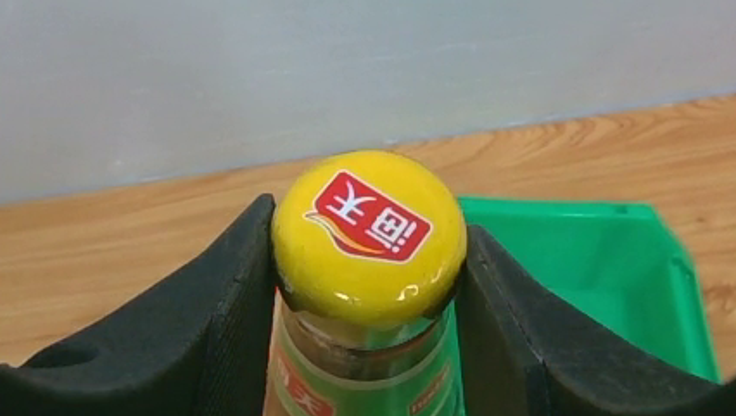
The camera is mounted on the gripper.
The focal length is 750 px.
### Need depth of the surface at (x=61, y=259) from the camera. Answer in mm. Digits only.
449

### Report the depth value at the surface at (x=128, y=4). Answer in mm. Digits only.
360

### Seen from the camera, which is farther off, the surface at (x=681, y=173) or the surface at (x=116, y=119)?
surface at (x=681, y=173)

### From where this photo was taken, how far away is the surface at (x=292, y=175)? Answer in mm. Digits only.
485

